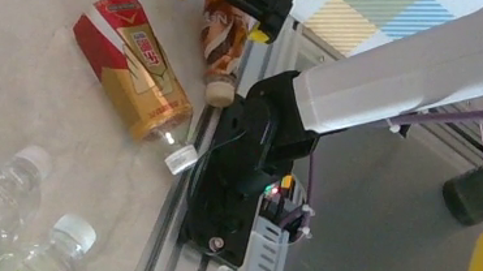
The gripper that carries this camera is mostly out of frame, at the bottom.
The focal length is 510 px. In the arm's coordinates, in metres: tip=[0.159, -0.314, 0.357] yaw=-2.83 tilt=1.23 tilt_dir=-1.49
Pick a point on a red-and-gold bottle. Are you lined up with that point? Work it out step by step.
Red-and-gold bottle: at (132, 71)
Where the gripper would land if it went straight down: below the image
Offset right in the image ≈ 0.084 m
Offset up in the image ≈ 0.277 m
Image right, in the arm's axes = (cos(yaw), sin(yaw)) = (cos(-2.83), sin(-2.83)) = (-0.952, -0.307)
Image up, in the arm's axes = (-sin(yaw), cos(yaw)) = (0.307, -0.952)
Move = offset right × image right + offset up × image up = 0.084 × (-0.952, -0.307) + 0.277 × (0.307, -0.952) = (0.005, -0.289) m
Target = tip + move = (0.159, -0.314) + (0.005, -0.289) = (0.164, -0.603) m
Length of the move = √(0.005² + (-0.289)²) = 0.289 m
Lined up (within 0.02 m)? 0.289 ≥ 0.02, so no
